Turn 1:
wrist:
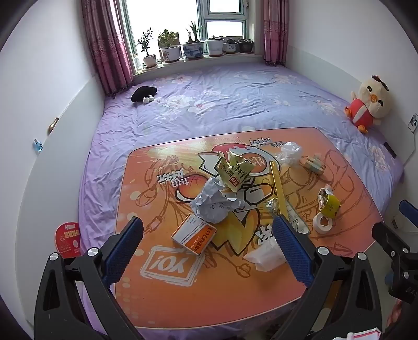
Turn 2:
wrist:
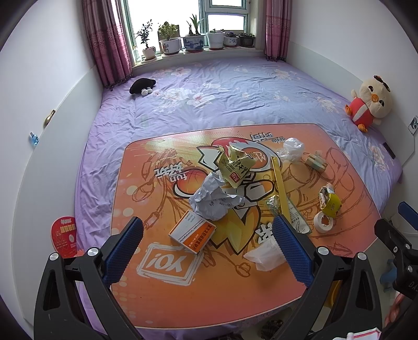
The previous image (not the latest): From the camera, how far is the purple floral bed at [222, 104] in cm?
101.7cm

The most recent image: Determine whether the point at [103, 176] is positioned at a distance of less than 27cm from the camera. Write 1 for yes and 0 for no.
0

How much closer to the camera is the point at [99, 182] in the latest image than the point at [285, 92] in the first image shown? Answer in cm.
55.8cm

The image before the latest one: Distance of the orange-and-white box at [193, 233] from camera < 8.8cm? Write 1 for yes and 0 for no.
0

